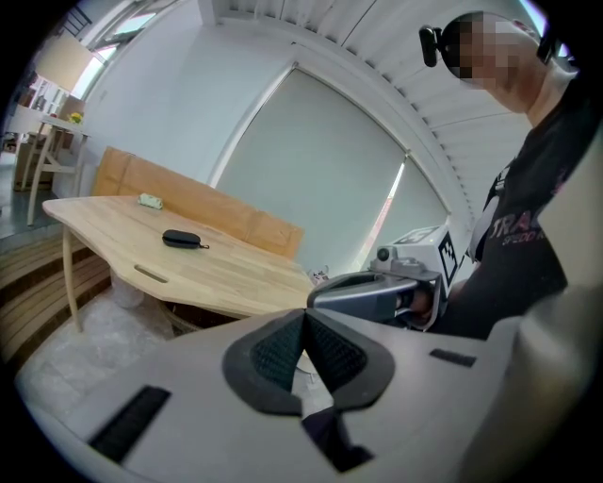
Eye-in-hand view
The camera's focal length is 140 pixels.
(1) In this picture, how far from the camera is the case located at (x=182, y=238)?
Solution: approx. 0.467 metres
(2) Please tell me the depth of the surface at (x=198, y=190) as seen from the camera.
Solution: approx. 0.817 metres
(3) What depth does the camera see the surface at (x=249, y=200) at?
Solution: approx. 1.099 metres
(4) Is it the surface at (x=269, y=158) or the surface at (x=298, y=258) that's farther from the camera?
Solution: the surface at (x=298, y=258)
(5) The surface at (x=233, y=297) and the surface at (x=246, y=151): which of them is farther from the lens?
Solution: the surface at (x=246, y=151)
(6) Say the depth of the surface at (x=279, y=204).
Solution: approx. 1.175 metres
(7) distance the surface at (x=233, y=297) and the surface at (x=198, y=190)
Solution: approx. 0.840 metres
